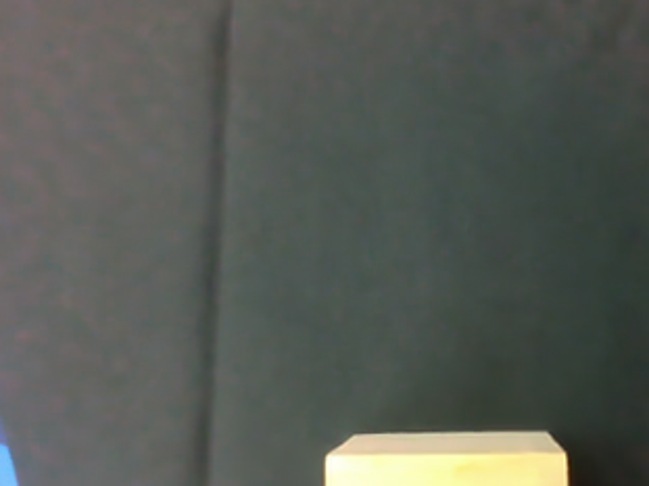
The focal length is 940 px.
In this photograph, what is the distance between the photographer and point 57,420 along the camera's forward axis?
308 mm

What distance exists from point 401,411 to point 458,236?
5.8cm

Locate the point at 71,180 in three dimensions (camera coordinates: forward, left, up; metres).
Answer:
(0.318, 0.079, 0.020)

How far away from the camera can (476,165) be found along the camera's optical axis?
29.8 cm

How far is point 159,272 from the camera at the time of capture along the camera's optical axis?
31.0cm

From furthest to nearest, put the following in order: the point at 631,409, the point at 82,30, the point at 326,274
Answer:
the point at 82,30 → the point at 326,274 → the point at 631,409

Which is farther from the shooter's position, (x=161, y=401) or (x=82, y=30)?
(x=82, y=30)

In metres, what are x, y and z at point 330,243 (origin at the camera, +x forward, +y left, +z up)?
(0.302, -0.002, 0.000)

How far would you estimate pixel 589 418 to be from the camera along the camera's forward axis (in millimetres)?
282

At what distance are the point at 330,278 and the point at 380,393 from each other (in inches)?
1.56

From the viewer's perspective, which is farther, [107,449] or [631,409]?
[107,449]

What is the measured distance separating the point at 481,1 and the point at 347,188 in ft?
0.246

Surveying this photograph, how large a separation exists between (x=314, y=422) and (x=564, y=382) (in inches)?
3.12

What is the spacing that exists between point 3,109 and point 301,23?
10.0cm

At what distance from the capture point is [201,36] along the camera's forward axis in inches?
12.52

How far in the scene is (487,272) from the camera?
0.962 ft

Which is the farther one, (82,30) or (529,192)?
(82,30)

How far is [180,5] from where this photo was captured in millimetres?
320

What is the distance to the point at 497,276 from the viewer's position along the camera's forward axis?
0.960 ft

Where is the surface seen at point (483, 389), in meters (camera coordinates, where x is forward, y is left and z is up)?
(0.289, -0.049, -0.046)

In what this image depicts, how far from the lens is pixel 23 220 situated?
319mm

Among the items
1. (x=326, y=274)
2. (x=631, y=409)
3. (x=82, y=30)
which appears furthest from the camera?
(x=82, y=30)

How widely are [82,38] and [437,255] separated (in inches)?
5.32
